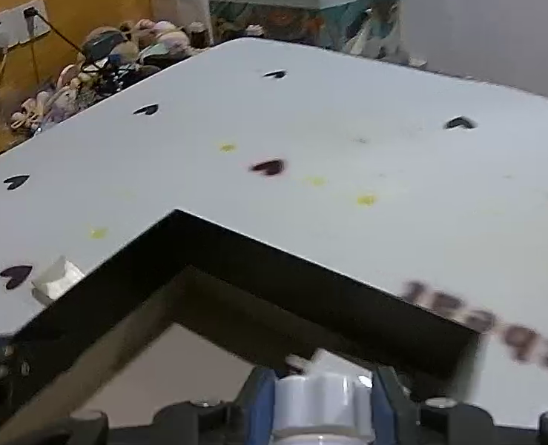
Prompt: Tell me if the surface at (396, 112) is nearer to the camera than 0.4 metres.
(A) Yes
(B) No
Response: B

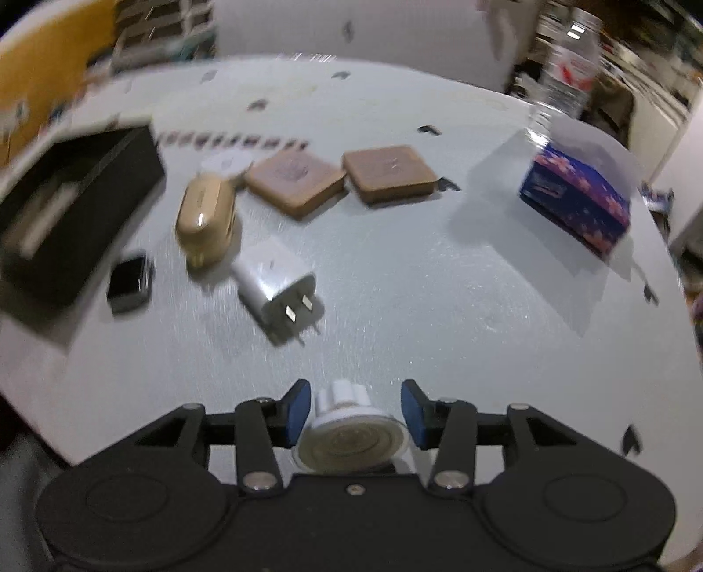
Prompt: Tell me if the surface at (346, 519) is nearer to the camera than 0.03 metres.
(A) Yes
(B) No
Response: B

